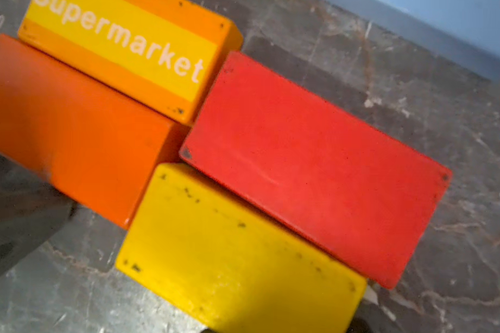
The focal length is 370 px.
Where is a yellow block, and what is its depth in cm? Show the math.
Location: (238, 275)
Endpoints: (207, 326), (273, 222)
Size in the image = √((273 − 207)² + (326 − 222)²) = 123 px
Actual size ≈ 3.0 cm
Depth = focal length × actual size / size in the image = 370 × 3.0 / 123 = 9.0 cm
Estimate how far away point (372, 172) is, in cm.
8.5
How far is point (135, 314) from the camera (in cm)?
10.7
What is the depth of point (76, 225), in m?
0.11
